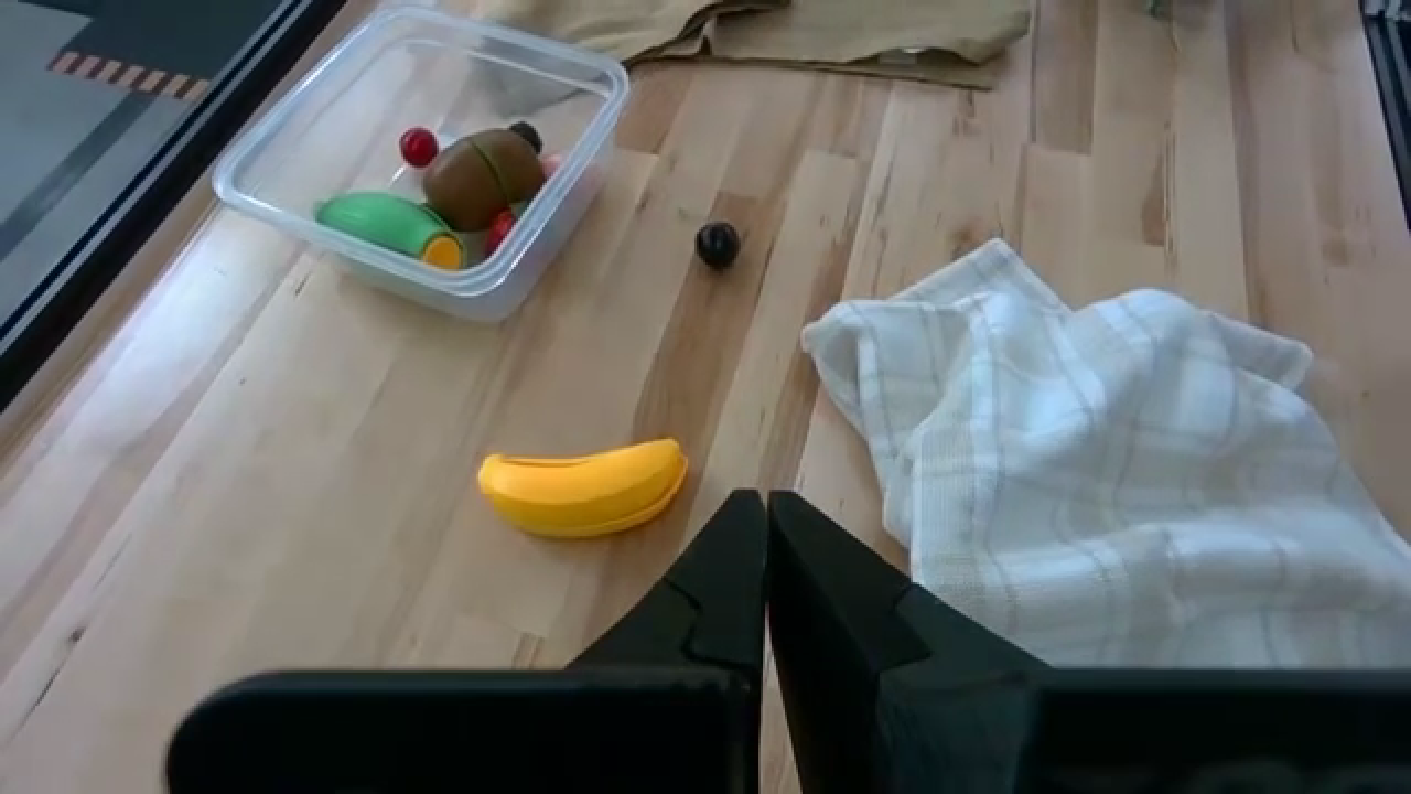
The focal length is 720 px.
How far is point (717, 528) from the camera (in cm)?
9.0
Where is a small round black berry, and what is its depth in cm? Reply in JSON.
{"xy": [717, 239], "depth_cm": 39.7}
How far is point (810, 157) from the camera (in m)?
0.450
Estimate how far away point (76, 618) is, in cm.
32.1
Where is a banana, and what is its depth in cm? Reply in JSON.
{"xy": [565, 497], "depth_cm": 31.5}
